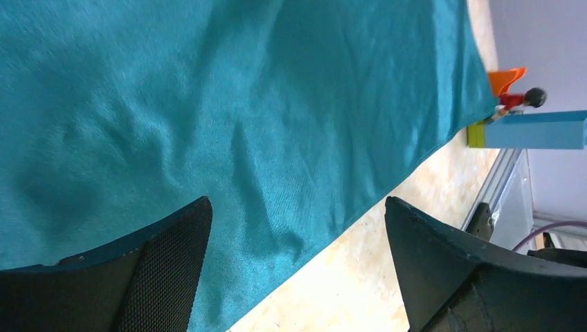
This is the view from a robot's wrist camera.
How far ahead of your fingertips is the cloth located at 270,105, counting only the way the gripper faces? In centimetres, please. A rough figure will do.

8

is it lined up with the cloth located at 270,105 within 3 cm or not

Yes

